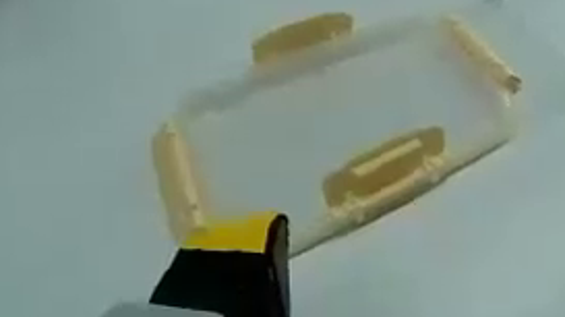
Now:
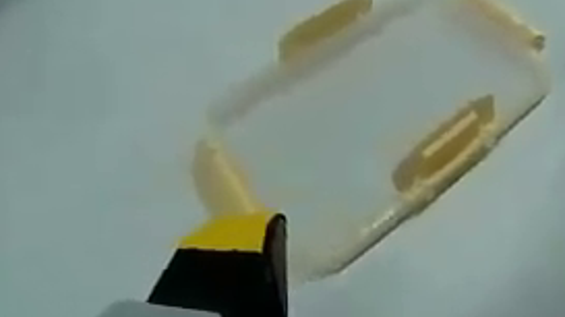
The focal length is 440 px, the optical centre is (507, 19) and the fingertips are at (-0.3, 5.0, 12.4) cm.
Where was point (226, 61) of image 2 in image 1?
[210, 57]
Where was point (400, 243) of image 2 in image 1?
[327, 259]
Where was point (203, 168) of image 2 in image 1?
[161, 151]
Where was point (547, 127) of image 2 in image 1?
[504, 169]
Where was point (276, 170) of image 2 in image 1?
[227, 165]
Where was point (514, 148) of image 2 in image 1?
[463, 185]
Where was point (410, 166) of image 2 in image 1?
[341, 181]
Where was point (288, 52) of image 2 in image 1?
[262, 57]
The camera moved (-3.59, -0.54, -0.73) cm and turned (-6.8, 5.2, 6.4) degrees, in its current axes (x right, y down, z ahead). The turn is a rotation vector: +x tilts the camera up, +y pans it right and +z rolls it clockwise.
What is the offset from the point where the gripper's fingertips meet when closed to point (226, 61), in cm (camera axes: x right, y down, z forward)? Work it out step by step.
Match in image 1: (210, 57)
Lens distortion: too large to triangulate
Estimated depth ≈ 22.0 cm
Right of the camera ≈ -16.5 cm
Down from the camera ≈ 2.5 cm
Offset = (right, down, depth) − fingertips = (-16.5, 2.5, 22.0) − (-0.3, 5.0, 12.4) = (-16.2, -2.5, 9.6) cm
Would closing now pinch that exact spot? no
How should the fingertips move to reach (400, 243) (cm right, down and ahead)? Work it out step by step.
Match in image 1: (327, 259)
Lens distortion: too large to triangulate
Estimated depth ≈ 17.0 cm
Right of the camera ≈ -4.7 cm
Down from the camera ≈ 9.8 cm
Offset = (right, down, depth) − fingertips = (-4.7, 9.8, 17.0) − (-0.3, 5.0, 12.4) = (-4.4, 4.8, 4.6) cm
Would closing now pinch that exact spot? no
